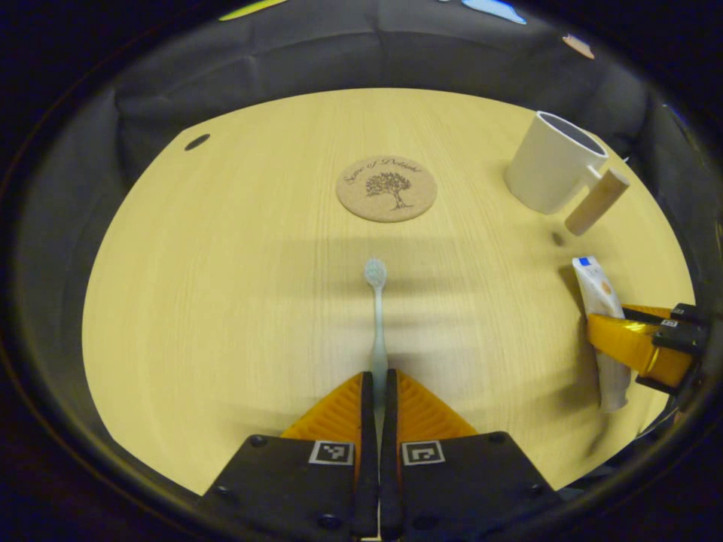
(1) From the camera, how far is the round cork coaster at column 385, row 188?
Solution: About 0.201 m
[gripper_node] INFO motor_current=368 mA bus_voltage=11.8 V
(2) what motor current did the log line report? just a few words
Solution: 368 mA
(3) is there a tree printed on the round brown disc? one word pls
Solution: Yes
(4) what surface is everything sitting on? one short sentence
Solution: The items are on a pale wood-grain tabletop.
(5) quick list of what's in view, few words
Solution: toothbrush, coaster, mug, tube, two grippers, table
